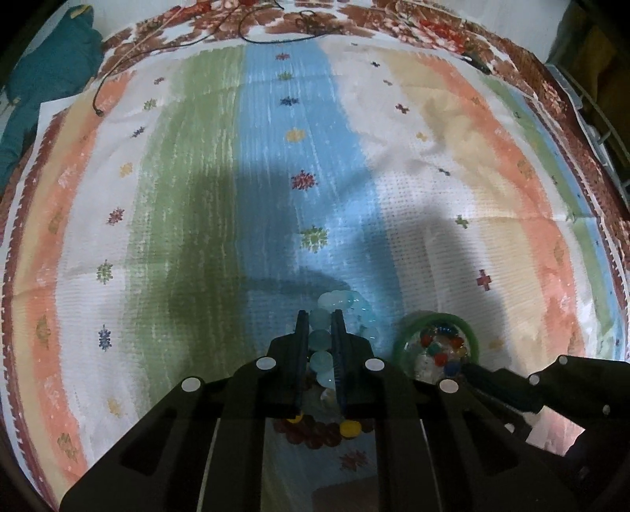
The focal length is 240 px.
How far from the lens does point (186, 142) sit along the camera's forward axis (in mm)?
203

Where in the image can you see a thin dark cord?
(98, 93)

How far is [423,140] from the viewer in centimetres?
23.1

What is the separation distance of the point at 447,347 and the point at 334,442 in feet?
0.369

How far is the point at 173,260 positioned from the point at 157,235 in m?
0.030

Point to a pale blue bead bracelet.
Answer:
(320, 340)

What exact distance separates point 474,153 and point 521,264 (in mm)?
147

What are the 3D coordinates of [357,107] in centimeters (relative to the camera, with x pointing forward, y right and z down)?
(23.9, 4.4, -17.7)

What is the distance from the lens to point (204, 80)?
0.238 meters

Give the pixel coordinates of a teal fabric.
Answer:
(43,79)

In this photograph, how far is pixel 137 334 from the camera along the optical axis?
0.467 feet

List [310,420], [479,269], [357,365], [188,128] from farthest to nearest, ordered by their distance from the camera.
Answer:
[188,128]
[479,269]
[310,420]
[357,365]

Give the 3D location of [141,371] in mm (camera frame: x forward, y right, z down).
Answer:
(134, -136, 85)

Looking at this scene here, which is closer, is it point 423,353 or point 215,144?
point 423,353

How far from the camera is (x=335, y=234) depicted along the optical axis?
18.5 cm

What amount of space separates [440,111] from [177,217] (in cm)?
34.2

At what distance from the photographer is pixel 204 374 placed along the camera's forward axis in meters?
0.143

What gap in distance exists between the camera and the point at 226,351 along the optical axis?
151 millimetres

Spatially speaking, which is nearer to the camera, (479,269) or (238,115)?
(479,269)

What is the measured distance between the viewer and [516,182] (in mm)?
235
